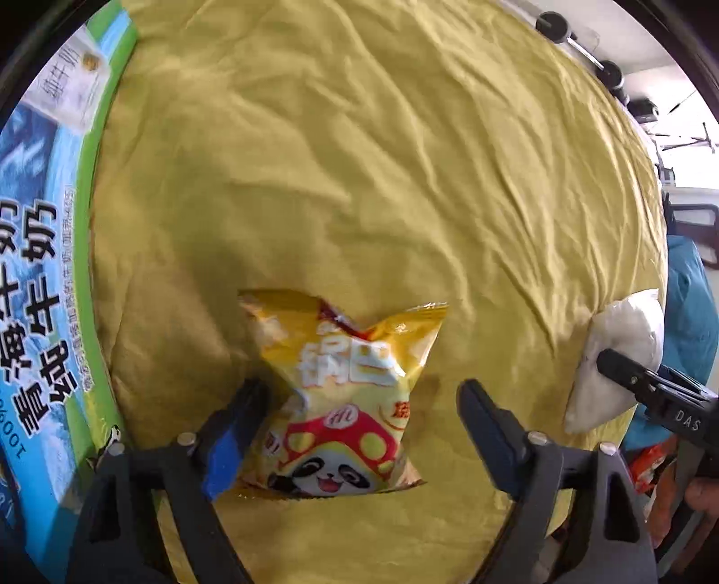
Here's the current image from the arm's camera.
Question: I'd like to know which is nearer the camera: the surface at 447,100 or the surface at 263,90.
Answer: The surface at 263,90.

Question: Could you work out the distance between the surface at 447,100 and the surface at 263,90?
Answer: Around 0.109 meters.

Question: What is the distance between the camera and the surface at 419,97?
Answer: Around 0.127 meters.

